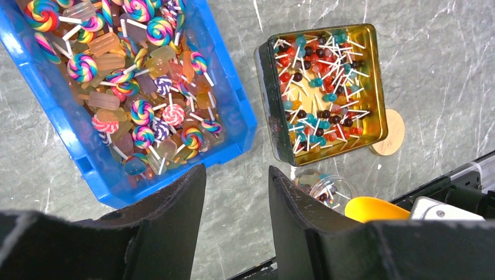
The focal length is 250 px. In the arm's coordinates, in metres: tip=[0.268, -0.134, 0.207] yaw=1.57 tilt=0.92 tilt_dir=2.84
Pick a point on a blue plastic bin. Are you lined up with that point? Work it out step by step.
Blue plastic bin: at (102, 171)
Going straight down, the gripper lands at: (192, 152)
Offset right in the picture ≈ -0.086 m
Offset up in the picture ≈ -0.011 m
Picture right, in the arm's axes = (cos(yaw), sin(yaw)) = (cos(1.57), sin(1.57)) = (0.001, 1.000)
Picture up, in the arm's axes = (-sin(yaw), cos(yaw)) = (-1.000, 0.001)
Move = offset right × picture right + offset up × picture up = -0.086 × (0.001, 1.000) + (-0.011) × (-1.000, 0.001) = (0.011, -0.086) m
Target = tip + move = (0.268, -0.134) + (0.011, -0.086) = (0.279, -0.220) m
Distance to move = √(0.011² + (-0.086)²) = 0.087 m
Lined up (within 0.02 m)? 0.087 ≥ 0.02, so no
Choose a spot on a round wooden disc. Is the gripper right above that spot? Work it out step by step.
Round wooden disc: at (384, 148)
Going straight down, the gripper lands at: (192, 152)
Offset right in the picture ≈ 0.335 m
Offset up in the picture ≈ 0.001 m
Picture right, in the arm's axes = (cos(yaw), sin(yaw)) = (cos(1.57), sin(1.57)) = (0.001, 1.000)
Picture up, in the arm's axes = (-sin(yaw), cos(yaw)) = (-1.000, 0.001)
Move = offset right × picture right + offset up × picture up = 0.335 × (0.001, 1.000) + 0.001 × (-1.000, 0.001) = (-0.001, 0.335) m
Target = tip + move = (0.268, -0.134) + (-0.001, 0.335) = (0.267, 0.201) m
Distance to move = √((-0.001)² + 0.335²) = 0.335 m
Lined up (within 0.02 m)? 0.335 ≥ 0.02, so no
